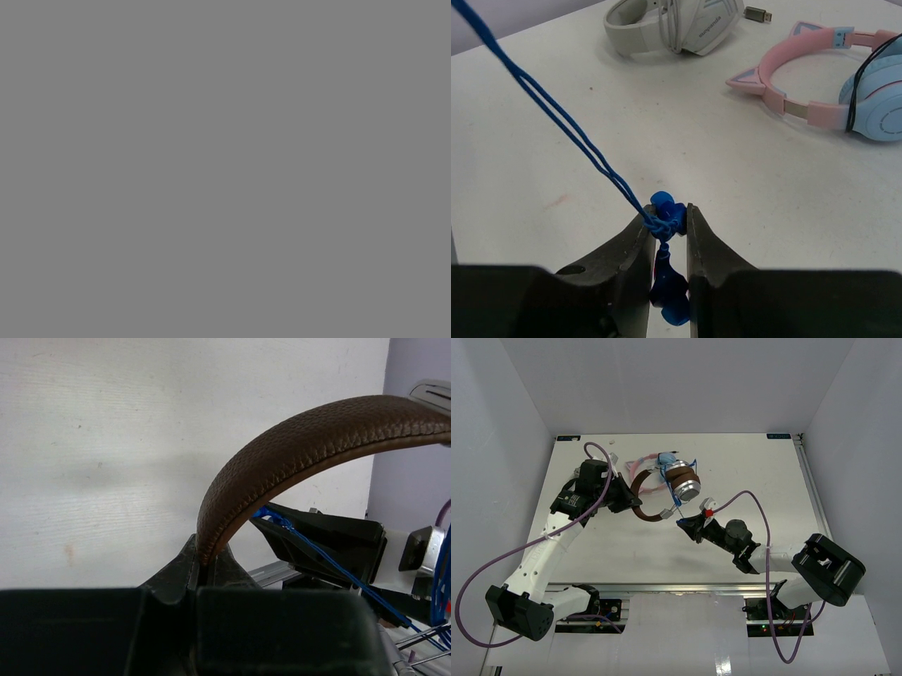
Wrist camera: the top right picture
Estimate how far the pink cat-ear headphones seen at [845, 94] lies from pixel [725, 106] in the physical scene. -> 136 millimetres
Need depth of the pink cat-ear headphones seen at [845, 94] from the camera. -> 318 millimetres
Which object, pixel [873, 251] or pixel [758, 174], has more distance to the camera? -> pixel [758, 174]
